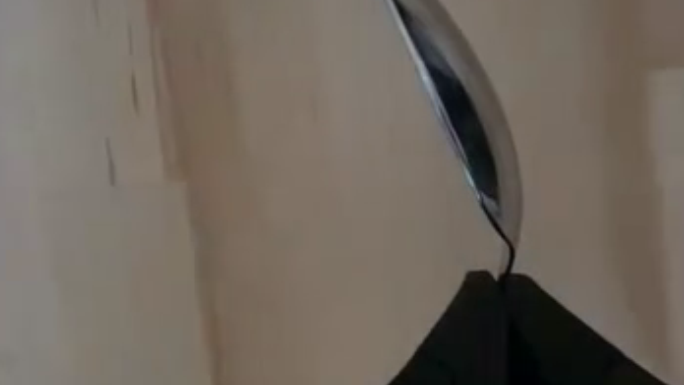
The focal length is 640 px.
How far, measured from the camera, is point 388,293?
0.623 ft

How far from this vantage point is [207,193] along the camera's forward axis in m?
0.20

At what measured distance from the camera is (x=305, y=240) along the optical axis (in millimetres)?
193

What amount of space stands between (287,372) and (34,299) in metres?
0.08

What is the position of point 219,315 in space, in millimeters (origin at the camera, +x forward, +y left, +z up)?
(200, 36, -37)

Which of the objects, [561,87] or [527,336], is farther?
[561,87]

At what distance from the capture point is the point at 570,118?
6.94 inches

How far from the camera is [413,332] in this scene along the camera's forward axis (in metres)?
0.19

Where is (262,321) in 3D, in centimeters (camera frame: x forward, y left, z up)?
(19.8, 2.3, -3.9)

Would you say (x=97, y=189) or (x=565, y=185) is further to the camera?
(x=97, y=189)

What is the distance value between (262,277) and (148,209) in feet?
0.13

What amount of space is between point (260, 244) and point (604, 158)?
10.4 centimetres

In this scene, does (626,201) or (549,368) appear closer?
(549,368)

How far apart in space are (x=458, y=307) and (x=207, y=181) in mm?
123

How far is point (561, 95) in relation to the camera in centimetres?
17.6

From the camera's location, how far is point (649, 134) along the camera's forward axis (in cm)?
17.2

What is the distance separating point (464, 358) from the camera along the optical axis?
0.07 m

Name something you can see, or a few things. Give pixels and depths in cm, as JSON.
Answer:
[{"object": "silver spoon", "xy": [451, 89], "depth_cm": 9.8}]
